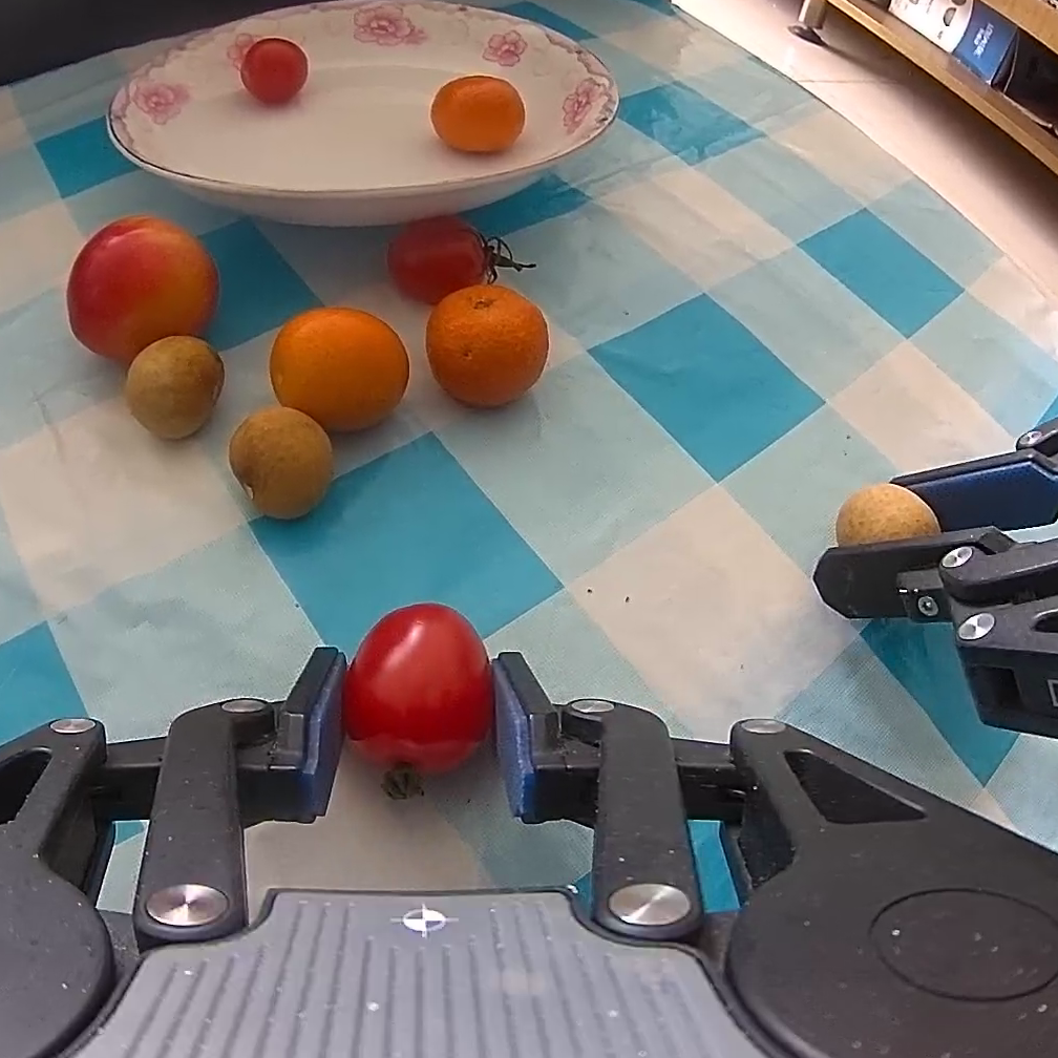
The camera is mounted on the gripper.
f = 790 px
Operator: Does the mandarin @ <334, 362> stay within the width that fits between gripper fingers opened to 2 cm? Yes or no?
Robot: no
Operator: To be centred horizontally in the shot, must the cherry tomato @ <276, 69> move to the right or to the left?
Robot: right
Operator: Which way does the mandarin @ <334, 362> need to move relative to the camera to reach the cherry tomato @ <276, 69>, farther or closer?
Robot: farther
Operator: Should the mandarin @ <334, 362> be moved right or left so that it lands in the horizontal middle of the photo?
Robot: right
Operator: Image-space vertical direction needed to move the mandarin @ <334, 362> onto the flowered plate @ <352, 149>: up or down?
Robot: up
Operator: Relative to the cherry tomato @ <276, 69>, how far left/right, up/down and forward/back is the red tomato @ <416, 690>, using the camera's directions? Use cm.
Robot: 5.8 cm to the right, 20.1 cm down, 13.8 cm back
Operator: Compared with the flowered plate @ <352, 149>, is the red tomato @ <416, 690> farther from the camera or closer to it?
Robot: closer
